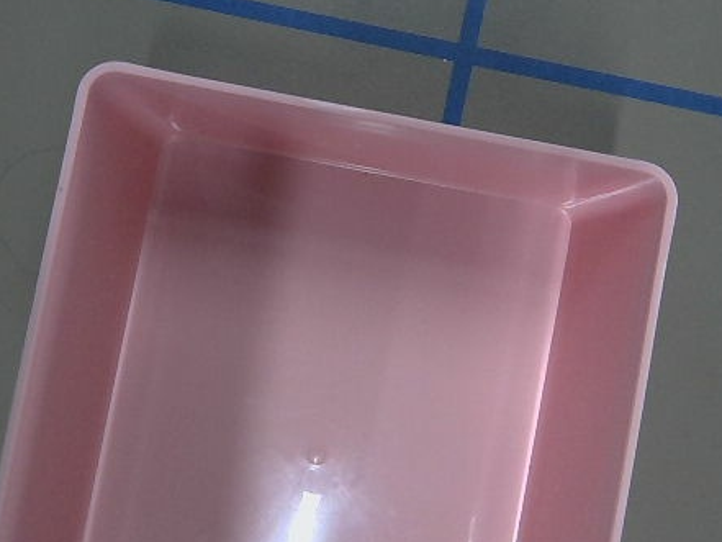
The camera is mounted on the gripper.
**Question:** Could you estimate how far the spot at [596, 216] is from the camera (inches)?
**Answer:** 14.6 in

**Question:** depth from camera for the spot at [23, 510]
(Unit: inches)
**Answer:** 12.6 in

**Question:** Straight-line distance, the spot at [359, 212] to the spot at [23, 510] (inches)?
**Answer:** 8.2 in

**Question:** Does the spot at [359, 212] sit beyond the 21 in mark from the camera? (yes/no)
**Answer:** no

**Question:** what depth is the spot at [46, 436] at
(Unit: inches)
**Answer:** 12.9 in

